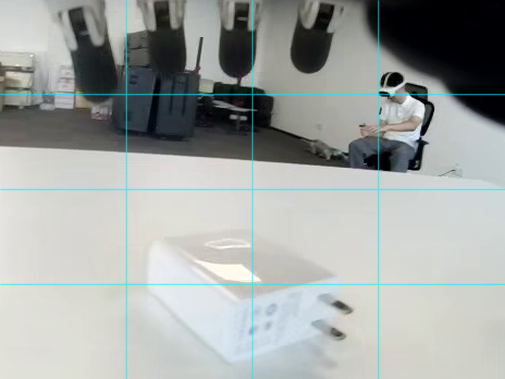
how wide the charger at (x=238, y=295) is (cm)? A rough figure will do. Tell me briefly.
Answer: To grasp the charger at (x=238, y=295), the gripper must open about 8 centimetres.
